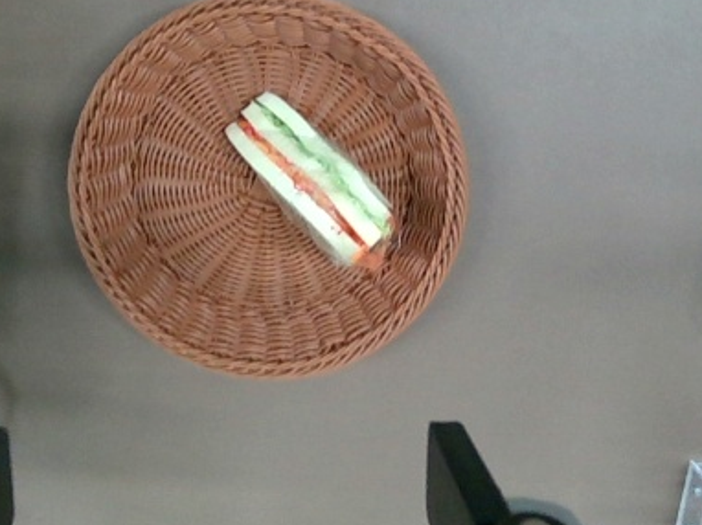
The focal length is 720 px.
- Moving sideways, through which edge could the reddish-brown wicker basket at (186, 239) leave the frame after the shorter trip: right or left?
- Left.
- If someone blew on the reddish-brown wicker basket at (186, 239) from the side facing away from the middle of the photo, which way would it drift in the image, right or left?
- Right.
